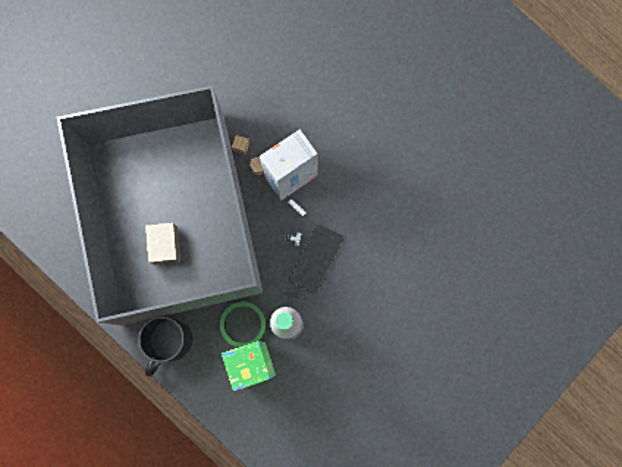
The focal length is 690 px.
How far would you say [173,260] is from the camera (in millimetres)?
1451

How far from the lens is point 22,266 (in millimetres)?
2390

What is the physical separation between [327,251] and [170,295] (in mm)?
342

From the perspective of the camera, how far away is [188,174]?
1.52 meters

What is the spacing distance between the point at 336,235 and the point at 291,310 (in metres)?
0.24

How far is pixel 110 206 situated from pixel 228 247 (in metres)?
0.26

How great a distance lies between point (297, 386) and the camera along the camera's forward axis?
1444 mm

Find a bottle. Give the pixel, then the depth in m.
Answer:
(286, 323), 1.236 m

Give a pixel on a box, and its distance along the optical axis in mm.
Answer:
(248,364), 1270 mm

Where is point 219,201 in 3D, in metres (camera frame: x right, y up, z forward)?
(-0.196, 0.067, 1.507)

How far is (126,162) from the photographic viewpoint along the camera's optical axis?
4.992ft

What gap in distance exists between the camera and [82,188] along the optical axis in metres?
1.41

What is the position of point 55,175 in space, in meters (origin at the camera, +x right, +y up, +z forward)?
(-0.544, 0.122, 1.520)

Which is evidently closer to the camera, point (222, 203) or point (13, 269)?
point (222, 203)

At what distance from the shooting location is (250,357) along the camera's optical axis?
1.27m

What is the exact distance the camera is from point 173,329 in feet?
4.79

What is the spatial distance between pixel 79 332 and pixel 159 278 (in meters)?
1.01

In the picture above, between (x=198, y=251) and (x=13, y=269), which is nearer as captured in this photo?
(x=198, y=251)
